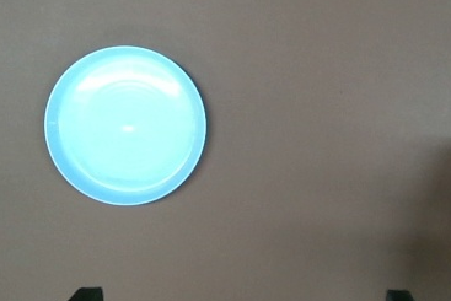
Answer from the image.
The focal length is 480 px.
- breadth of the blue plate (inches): 7.3
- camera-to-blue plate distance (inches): 22.2
